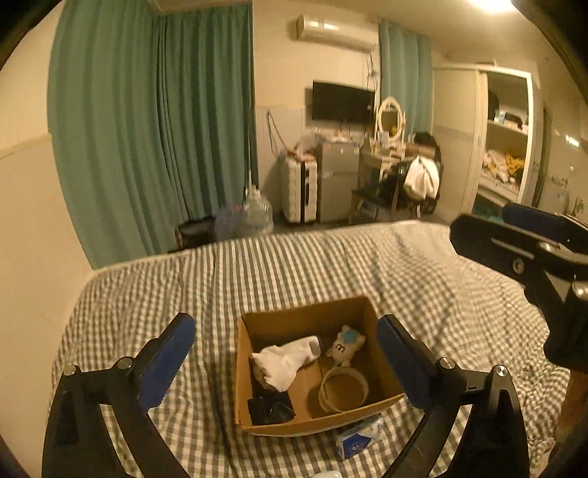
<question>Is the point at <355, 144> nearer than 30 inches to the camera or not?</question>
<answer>no</answer>
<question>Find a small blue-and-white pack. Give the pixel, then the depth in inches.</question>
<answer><358, 438>, 8.2 inches</answer>
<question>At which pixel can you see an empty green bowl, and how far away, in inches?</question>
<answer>no empty green bowl visible</answer>
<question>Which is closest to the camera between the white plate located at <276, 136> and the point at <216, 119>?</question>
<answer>no white plate in view</answer>
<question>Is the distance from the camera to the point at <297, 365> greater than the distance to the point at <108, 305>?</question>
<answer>no</answer>
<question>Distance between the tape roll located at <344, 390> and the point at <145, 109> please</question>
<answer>79.1 inches</answer>
